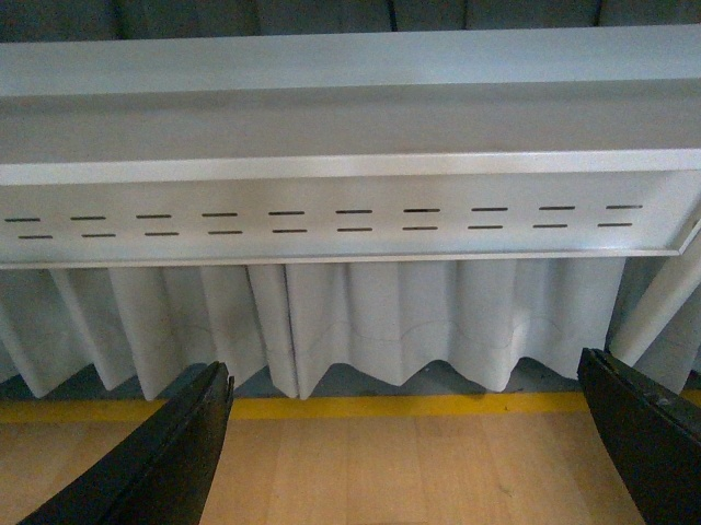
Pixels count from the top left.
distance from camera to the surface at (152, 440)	7.4 centimeters.
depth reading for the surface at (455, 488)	67.0 centimeters.
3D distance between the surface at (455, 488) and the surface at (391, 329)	26.2 centimeters.
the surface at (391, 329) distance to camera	71.8 centimeters.
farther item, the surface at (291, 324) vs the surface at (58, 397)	The surface at (58, 397).
